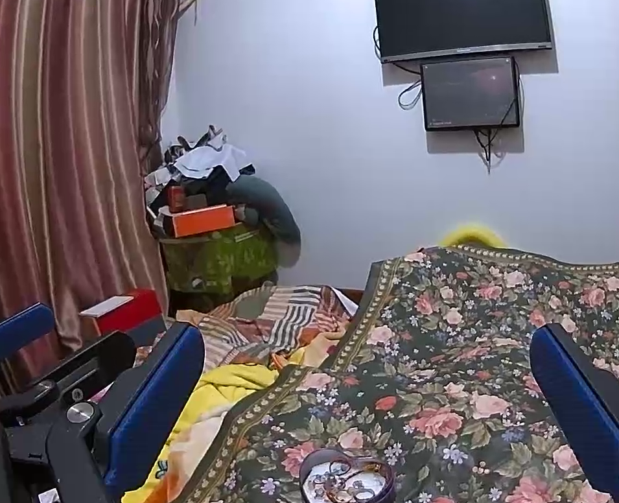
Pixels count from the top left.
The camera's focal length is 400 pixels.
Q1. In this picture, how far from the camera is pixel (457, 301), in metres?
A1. about 0.87 metres

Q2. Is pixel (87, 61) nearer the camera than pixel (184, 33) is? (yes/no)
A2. yes

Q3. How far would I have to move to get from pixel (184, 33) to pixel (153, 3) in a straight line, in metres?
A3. about 0.30 metres

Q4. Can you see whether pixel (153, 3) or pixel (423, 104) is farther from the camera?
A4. pixel (153, 3)

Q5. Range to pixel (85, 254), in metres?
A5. about 1.73 metres

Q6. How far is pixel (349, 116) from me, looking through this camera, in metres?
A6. about 1.76 metres

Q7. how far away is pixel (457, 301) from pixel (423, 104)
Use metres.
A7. about 0.98 metres

